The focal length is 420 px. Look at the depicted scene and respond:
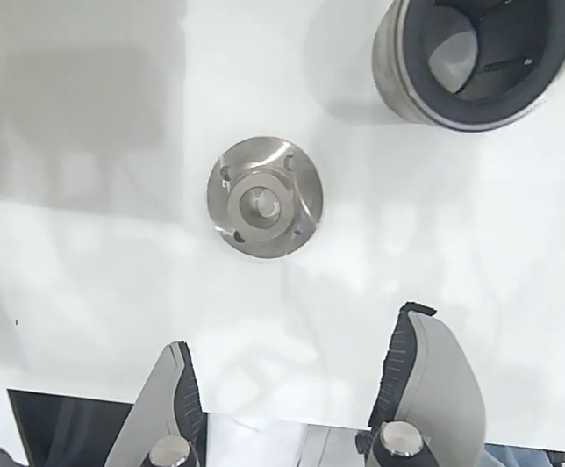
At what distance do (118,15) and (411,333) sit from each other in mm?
186

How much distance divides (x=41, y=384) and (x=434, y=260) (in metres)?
0.26

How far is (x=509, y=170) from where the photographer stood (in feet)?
0.67

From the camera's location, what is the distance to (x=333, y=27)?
19.7 centimetres

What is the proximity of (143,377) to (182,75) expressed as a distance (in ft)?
0.57

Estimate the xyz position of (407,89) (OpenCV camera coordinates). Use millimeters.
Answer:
(37, -41, 137)

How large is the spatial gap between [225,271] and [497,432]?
0.20 m

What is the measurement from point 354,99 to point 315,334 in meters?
0.12

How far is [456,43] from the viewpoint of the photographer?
0.19m

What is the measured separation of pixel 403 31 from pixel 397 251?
0.376ft

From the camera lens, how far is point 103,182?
0.737ft

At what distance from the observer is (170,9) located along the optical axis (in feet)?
0.66

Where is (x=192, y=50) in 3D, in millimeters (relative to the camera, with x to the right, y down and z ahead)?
(-40, -78, 204)

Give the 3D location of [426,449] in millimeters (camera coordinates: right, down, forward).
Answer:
(28, 43, 77)

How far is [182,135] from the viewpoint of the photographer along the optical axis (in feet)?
0.70

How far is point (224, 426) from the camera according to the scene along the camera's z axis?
573mm

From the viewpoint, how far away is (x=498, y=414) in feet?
0.79

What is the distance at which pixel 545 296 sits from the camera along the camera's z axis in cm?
22.0
